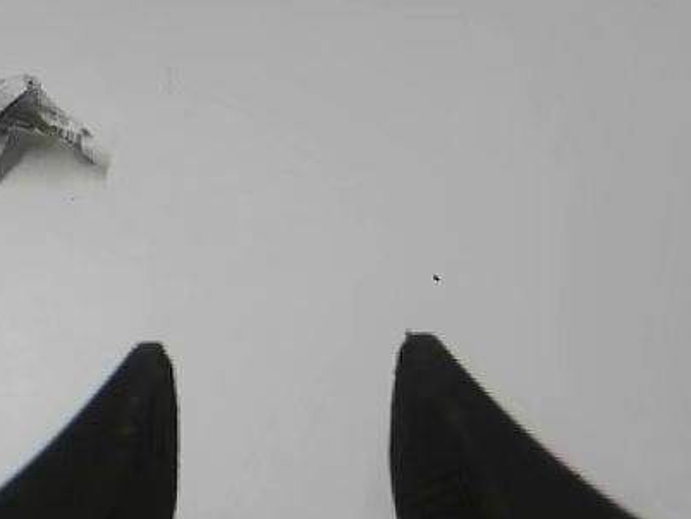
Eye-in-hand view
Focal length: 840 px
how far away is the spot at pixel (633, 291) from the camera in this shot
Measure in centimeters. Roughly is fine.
About 38 cm.
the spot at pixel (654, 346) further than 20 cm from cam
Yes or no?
Yes.
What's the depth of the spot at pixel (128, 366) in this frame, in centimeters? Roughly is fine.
About 11 cm.
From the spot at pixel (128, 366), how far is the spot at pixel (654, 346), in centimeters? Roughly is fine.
About 31 cm.
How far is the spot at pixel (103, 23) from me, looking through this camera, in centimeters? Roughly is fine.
About 41 cm.
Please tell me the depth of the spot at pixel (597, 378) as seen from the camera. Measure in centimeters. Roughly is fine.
About 36 cm.
